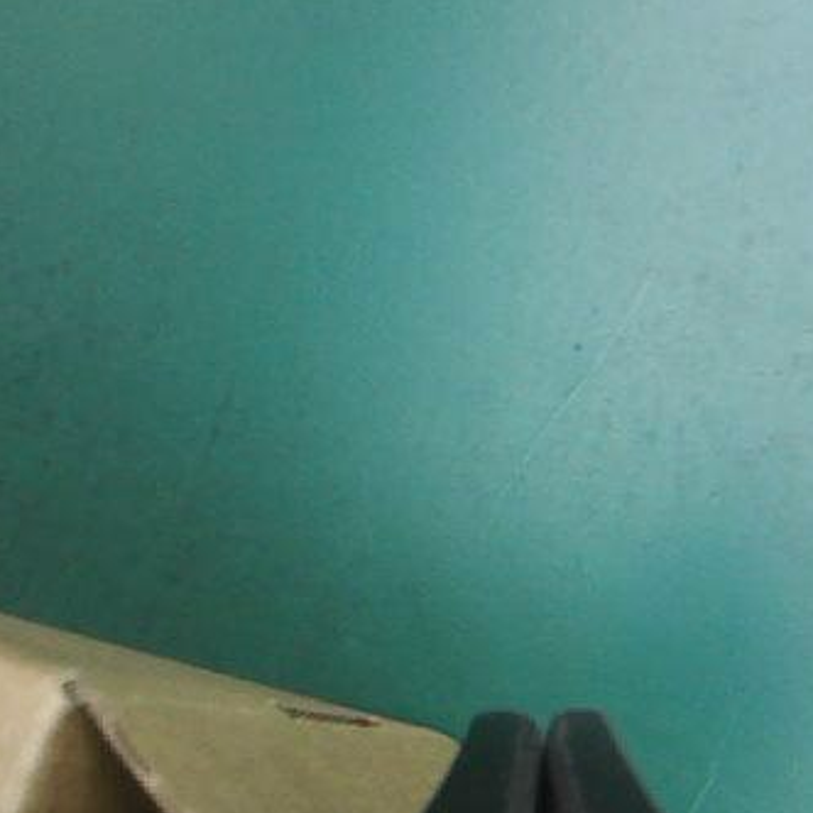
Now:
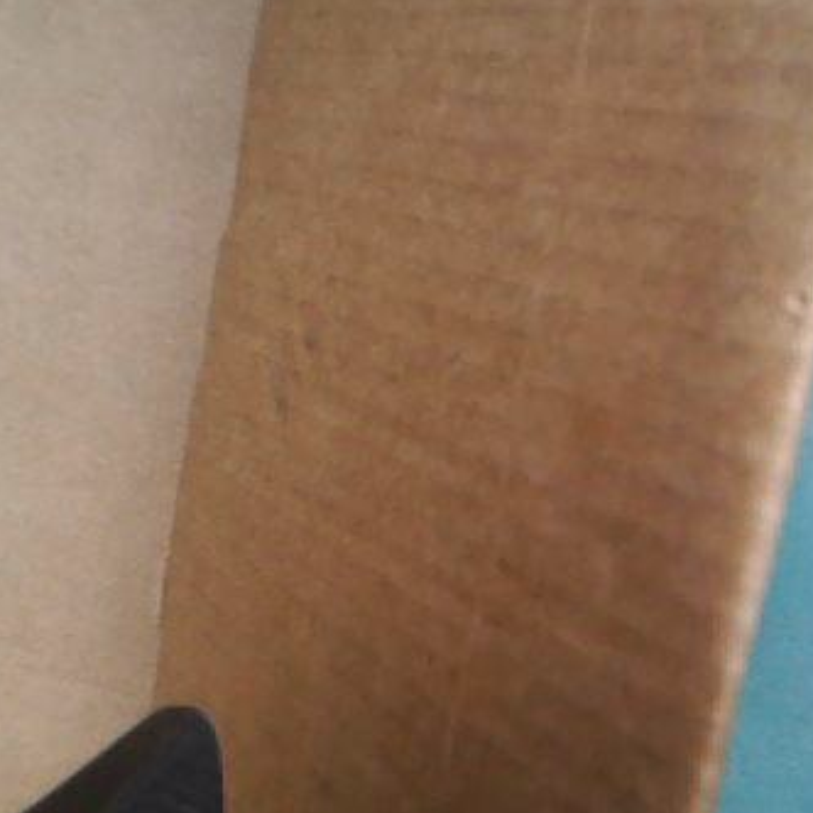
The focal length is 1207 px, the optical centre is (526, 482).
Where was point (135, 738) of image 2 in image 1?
on the gripper
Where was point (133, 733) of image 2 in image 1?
on the gripper
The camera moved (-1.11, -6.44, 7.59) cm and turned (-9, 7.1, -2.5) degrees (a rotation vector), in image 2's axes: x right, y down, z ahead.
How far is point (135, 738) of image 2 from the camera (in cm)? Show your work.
In image 1: it moves with the camera, so can't triangulate
Depth by eye ≈ 11.0 cm
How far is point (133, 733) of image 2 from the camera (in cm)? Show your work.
In image 1: it moves with the camera, so can't triangulate
Depth by eye ≈ 11.1 cm
